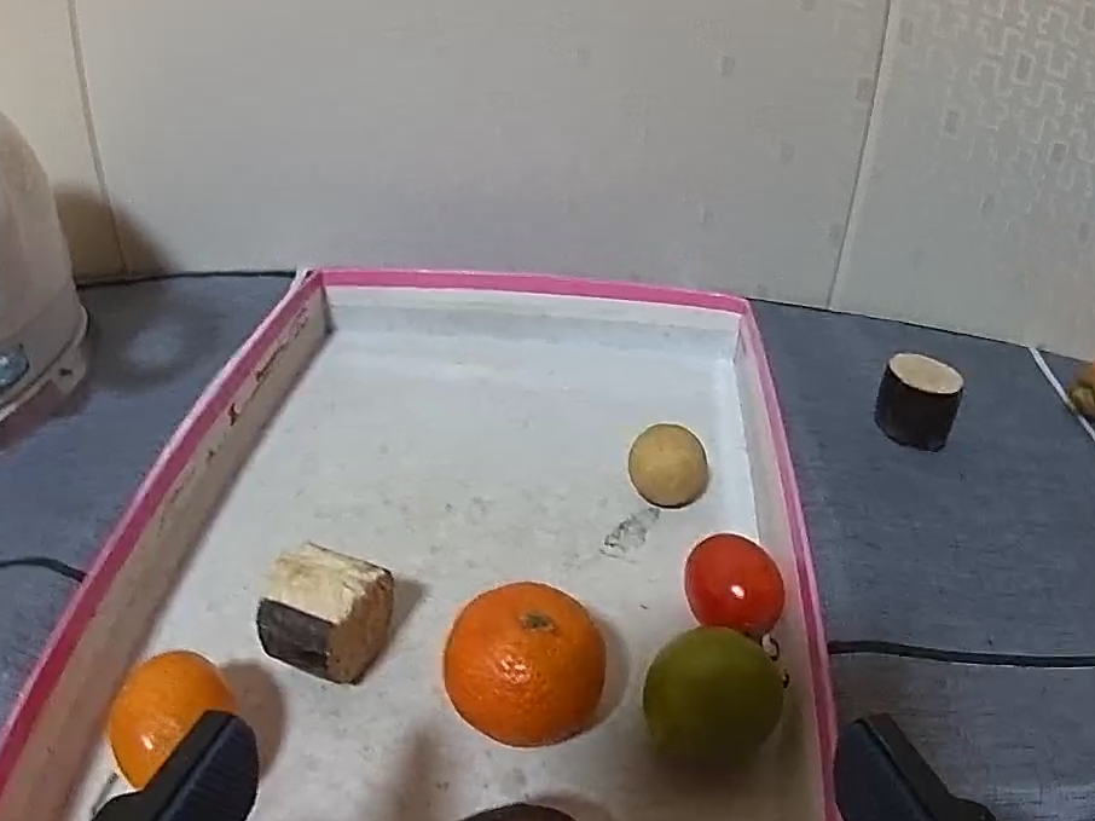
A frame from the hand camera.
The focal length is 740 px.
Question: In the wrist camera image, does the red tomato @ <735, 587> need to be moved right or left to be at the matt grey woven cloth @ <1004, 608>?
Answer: right

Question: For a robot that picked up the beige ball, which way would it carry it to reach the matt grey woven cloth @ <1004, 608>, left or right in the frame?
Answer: right

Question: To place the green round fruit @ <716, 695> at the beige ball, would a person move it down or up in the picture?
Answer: up

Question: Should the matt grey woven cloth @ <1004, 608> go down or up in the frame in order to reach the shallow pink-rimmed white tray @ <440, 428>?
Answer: up

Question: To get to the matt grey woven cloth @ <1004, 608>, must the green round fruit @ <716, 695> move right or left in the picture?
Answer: right

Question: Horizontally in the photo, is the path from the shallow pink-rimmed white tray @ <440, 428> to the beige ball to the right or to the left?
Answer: right

